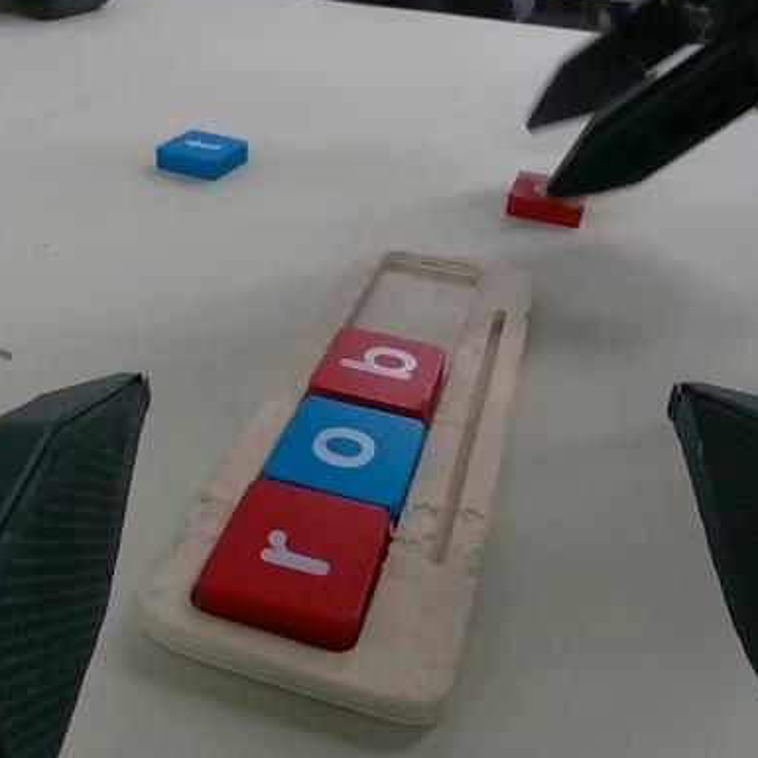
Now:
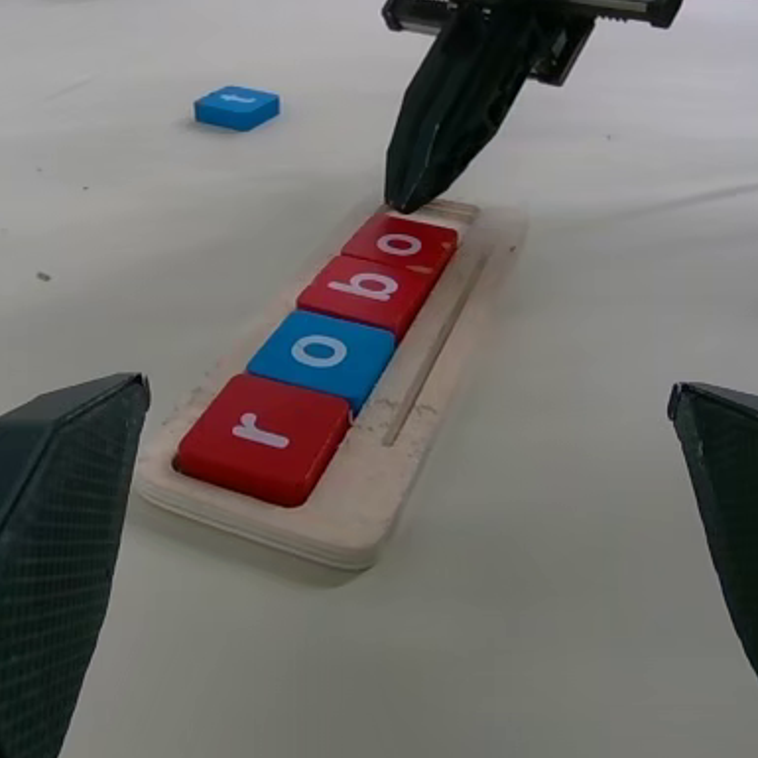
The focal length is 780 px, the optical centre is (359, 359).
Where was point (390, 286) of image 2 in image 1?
[409, 362]
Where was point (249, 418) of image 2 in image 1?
[277, 537]
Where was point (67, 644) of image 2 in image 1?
on the gripper
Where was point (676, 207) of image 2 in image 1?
[673, 266]
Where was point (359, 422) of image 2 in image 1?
[400, 534]
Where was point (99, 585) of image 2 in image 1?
on the gripper
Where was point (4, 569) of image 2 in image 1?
on the gripper
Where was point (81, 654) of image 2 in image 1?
on the gripper
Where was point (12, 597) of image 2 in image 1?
on the gripper
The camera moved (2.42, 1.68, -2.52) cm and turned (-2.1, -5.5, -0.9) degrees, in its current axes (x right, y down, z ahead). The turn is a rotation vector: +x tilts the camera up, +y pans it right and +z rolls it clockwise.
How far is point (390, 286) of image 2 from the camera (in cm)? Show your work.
Same point in image 1: (409, 362)
Lens distortion: small
With the camera's turn undone = (409, 362) rotated by (2.1, 5.5, 0.9) degrees = (485, 335)
Shift in x = 485 - 390 = 95 px
Pixels from centre = 485 - 359 = 126 px
Depth = (focal length * move right - pixels from centre * move ahead) / shift = (780 * 2.42 - 126 * (-2.52)) / 95 = (1887.6 - (-317.52)) / 95 = 2205.12 / 95 = 23.2 cm
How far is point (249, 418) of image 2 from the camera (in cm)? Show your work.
Same point in image 1: (277, 537)
Lens distortion: small
With the camera's turn undone = (277, 537) rotated by (2.1, 5.5, 0.9) degrees = (350, 506)
Shift in x = 350 - 249 = 101 px
Pixels from centre = 350 - 359 = -9 px
Depth = (focal length * move right - pixels from centre * move ahead) / shift = (780 * 2.42 - (-9) * (-2.52)) / 101 = (1887.6 - 22.68) / 101 = 1864.92 / 101 = 18.5 cm
